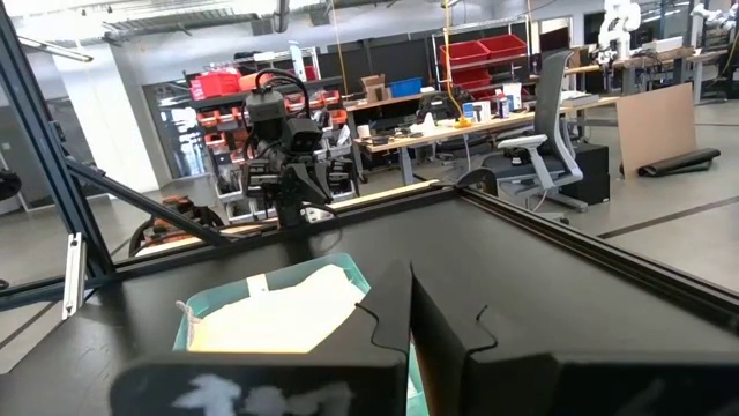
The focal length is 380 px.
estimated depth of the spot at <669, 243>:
2.05 meters
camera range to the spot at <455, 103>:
2.39 meters
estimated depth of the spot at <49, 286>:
0.67 meters
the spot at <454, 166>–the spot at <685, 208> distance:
1.57 meters
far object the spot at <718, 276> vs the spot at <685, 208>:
the spot at <685, 208>
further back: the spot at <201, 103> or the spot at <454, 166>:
the spot at <454, 166>
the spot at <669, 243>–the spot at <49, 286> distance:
2.63 meters
